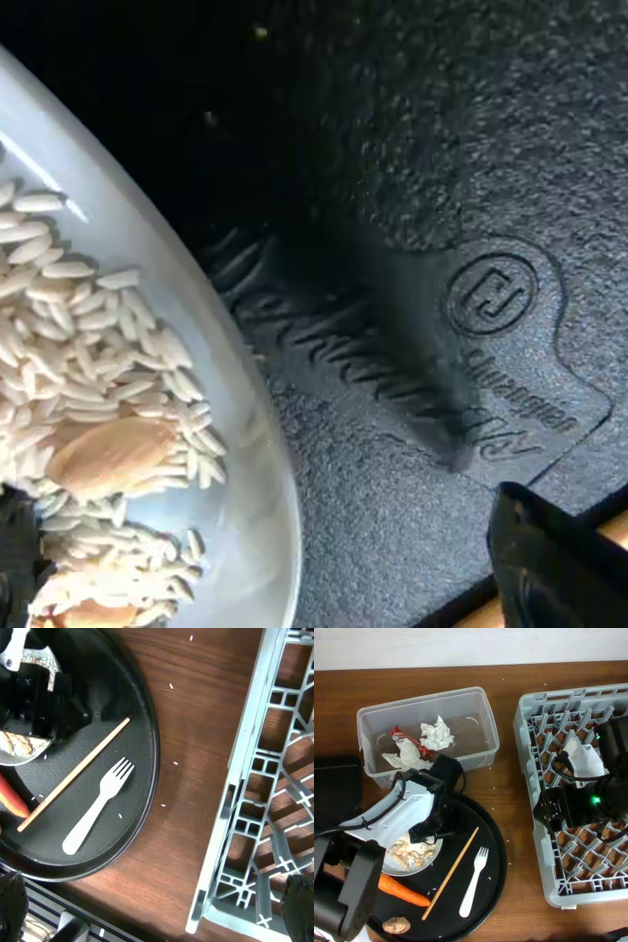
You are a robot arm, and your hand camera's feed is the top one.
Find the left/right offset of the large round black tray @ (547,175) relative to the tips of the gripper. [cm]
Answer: 4 to the right
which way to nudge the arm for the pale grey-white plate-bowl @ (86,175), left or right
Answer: left
